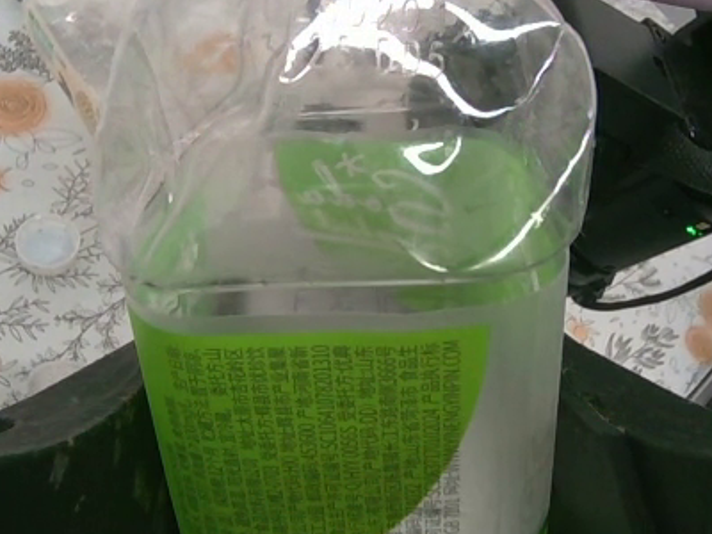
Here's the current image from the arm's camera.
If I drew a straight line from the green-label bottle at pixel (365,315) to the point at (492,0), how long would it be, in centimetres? Just about 3.8cm.
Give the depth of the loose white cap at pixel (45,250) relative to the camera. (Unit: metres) 0.355m, roughly.
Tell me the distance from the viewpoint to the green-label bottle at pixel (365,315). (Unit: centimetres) 7.2cm, roughly.
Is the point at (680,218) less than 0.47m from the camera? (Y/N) Y.
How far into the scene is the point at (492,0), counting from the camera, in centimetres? The camera is 7.7cm from the point at (492,0).
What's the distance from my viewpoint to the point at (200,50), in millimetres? Maybe 74mm.
